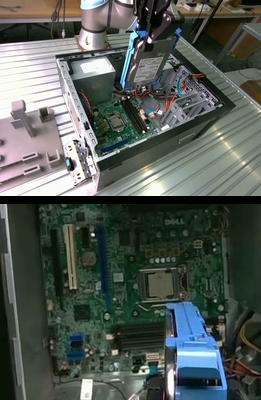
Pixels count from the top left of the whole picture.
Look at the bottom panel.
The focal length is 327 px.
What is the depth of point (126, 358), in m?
0.45
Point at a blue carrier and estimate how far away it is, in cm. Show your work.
Pixel: (196, 395)
Endpoints: (175, 379), (225, 375)
Span in the image = sqrt((225 - 175)^2 + (379 - 375)^2) = 50 px
True span: about 2.1 cm
Depth = focal length * true span / span in the image = 327 * 2.1 / 50 = 13.7 cm
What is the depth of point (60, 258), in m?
0.43
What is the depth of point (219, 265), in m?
0.45
